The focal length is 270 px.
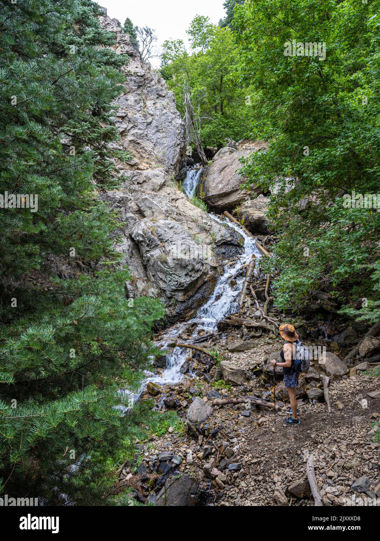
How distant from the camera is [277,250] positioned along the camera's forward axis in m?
8.07

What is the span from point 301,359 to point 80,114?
18.8 feet

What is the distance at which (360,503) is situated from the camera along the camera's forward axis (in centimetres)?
347

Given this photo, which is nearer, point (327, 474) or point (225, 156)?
point (327, 474)

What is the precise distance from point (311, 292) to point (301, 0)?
26.2 ft

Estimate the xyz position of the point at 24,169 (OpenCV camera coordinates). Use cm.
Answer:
(-188, -116, 310)

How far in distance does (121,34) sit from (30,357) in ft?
89.0

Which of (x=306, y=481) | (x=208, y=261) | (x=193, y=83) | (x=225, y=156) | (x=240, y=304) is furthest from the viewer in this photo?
(x=193, y=83)

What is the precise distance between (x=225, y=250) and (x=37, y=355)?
12522 mm

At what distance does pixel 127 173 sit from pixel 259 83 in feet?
27.5

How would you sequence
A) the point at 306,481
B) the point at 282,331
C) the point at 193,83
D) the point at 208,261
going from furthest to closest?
the point at 193,83, the point at 208,261, the point at 282,331, the point at 306,481

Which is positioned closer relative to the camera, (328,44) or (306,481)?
(306,481)

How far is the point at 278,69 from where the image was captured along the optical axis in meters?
7.39

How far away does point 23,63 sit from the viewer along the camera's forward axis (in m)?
3.34

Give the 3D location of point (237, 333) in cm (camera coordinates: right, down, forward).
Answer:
(174, 232, 1001)

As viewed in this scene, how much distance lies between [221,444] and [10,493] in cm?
408

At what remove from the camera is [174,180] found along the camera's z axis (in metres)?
17.5

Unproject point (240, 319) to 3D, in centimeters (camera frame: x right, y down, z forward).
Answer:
(192, 185, 1028)

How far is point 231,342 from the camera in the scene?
31.6 feet

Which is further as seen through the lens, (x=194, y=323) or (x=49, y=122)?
(x=194, y=323)

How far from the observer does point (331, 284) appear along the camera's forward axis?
9.20 m

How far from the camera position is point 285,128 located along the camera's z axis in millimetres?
7789
